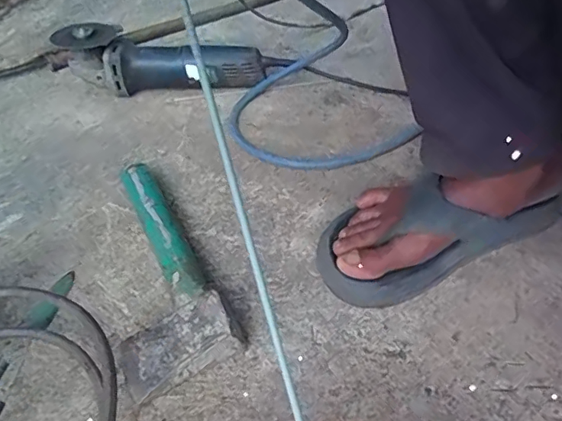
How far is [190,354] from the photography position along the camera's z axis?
15.15 inches

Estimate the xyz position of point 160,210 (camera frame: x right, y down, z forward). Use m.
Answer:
(-0.117, 0.000, 0.496)

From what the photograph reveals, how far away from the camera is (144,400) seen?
37.9 cm

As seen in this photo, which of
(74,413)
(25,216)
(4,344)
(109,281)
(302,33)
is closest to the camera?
(74,413)

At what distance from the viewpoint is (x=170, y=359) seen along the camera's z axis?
0.388m

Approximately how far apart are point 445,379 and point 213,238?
252mm

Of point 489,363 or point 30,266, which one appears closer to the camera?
point 489,363

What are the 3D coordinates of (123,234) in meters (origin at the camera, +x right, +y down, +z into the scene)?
(-0.163, 0.025, 0.524)

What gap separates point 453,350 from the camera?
40.4cm

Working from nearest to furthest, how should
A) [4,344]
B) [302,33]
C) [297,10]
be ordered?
1. [4,344]
2. [302,33]
3. [297,10]

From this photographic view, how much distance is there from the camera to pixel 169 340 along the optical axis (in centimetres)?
39.7

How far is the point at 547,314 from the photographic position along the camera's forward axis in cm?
42.3

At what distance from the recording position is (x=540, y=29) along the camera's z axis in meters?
0.354

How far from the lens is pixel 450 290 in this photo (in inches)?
17.61

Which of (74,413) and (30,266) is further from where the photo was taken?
(30,266)

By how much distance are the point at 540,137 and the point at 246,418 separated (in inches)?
12.33

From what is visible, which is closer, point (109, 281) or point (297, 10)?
point (109, 281)

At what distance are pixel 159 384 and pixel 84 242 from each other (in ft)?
0.659

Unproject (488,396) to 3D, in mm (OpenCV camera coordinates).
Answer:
(153, 137, 374)

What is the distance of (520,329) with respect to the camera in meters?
0.414

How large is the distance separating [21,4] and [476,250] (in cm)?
105.5

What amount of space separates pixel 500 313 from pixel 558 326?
45mm

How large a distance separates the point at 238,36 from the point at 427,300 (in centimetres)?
61.3
